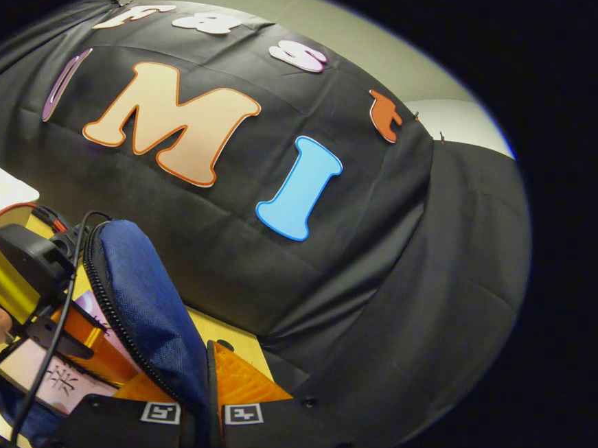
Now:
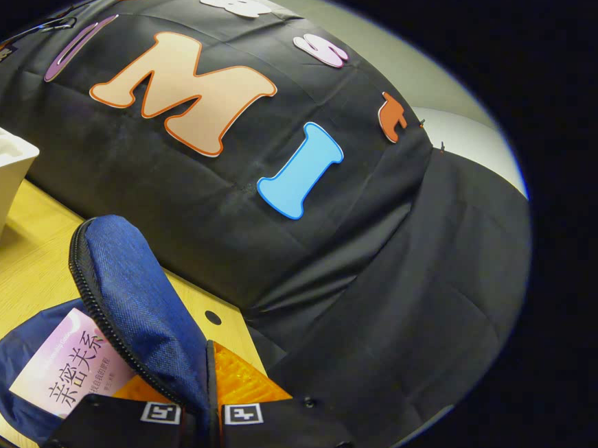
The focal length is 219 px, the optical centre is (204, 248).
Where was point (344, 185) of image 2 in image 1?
[348, 197]
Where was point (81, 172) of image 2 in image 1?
[85, 211]
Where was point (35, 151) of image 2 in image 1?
[36, 195]
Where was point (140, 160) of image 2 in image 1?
[138, 196]
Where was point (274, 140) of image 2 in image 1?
[267, 162]
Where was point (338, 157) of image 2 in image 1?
[337, 168]
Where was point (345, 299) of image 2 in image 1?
[367, 315]
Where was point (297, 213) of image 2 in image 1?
[302, 234]
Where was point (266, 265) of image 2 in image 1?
[277, 290]
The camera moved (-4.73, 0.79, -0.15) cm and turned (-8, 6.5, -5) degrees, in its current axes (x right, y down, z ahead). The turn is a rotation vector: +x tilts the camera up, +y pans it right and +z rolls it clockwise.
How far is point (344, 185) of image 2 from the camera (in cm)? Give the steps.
Match in image 1: (348, 197)
Lens distortion: too large to triangulate
Depth by eye ≈ 51.0 cm
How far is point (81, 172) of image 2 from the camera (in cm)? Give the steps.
Match in image 1: (85, 211)
Lens distortion: too large to triangulate
Depth by eye ≈ 43.9 cm
